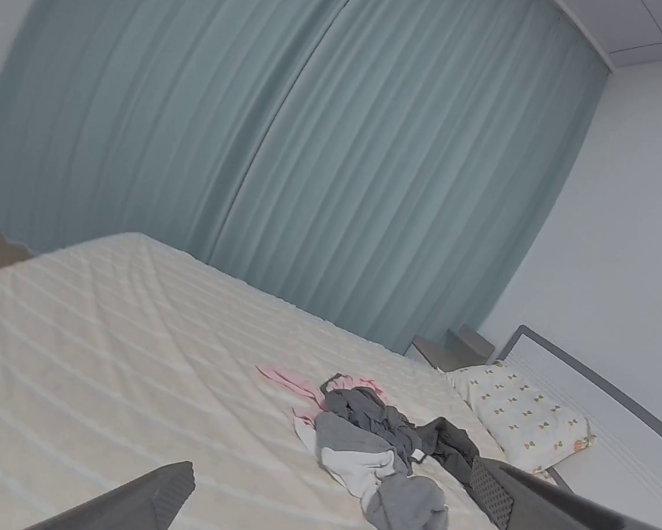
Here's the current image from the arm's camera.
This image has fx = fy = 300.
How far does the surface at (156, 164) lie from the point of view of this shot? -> The depth is 135.1 centimetres.
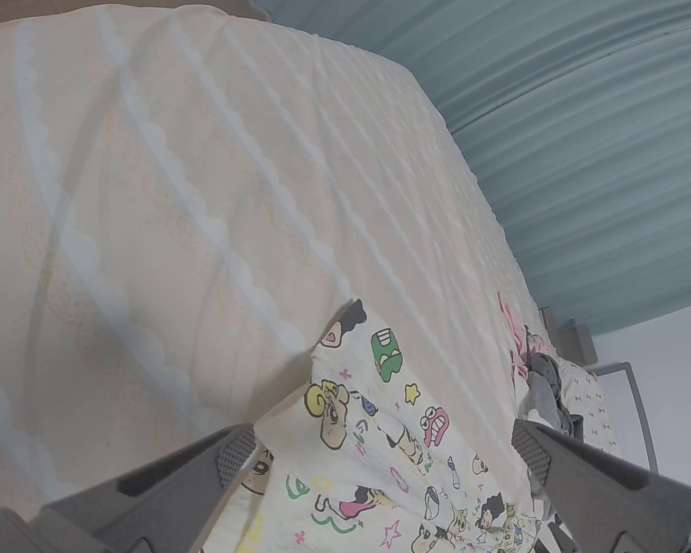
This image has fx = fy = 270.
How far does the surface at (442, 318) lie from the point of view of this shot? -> The depth is 36.3 centimetres.
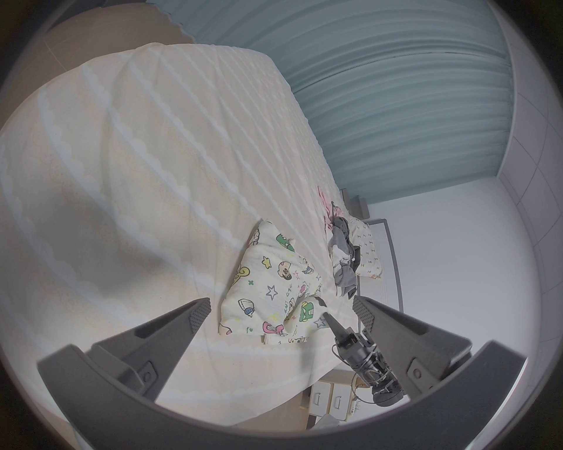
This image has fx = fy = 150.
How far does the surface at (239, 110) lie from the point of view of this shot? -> The depth is 31.3 centimetres.
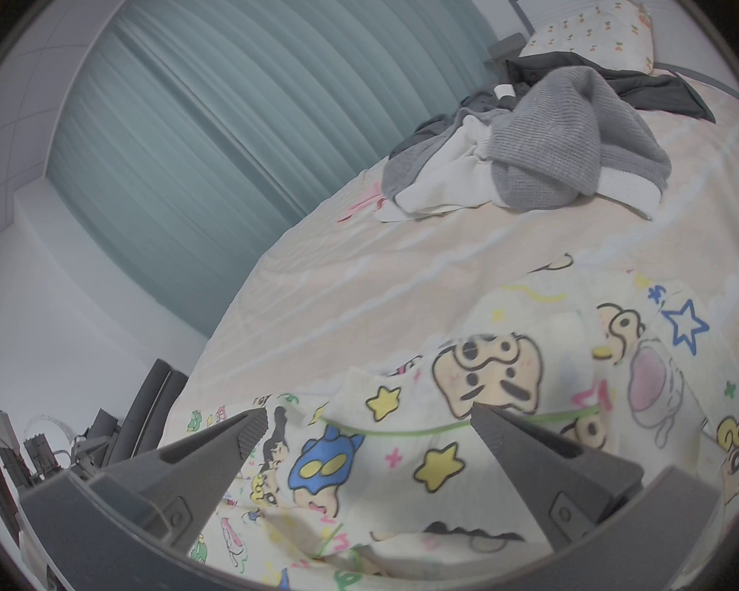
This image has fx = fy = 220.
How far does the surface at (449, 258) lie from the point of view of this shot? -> The depth is 19.1 centimetres.
